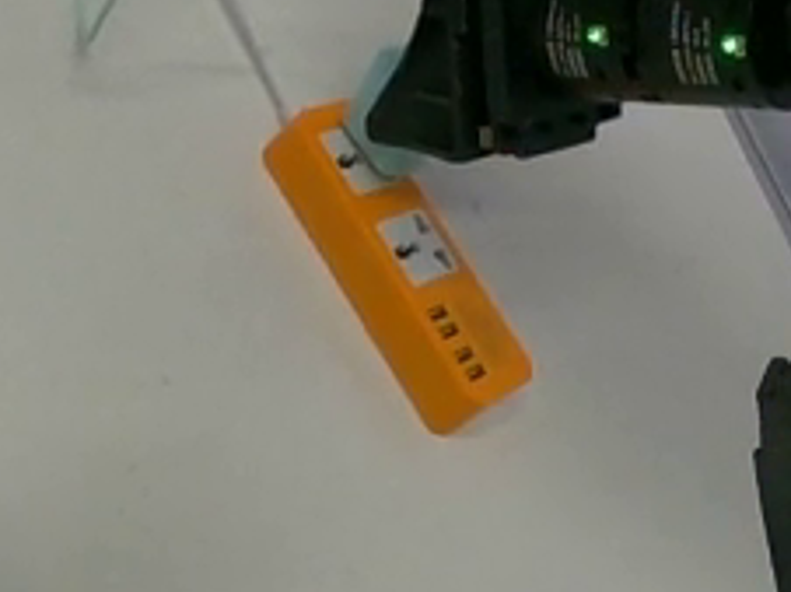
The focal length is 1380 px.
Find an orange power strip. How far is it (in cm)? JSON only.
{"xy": [439, 331], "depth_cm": 60.5}
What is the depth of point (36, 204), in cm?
55.2
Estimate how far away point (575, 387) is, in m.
0.686
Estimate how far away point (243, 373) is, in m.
0.569
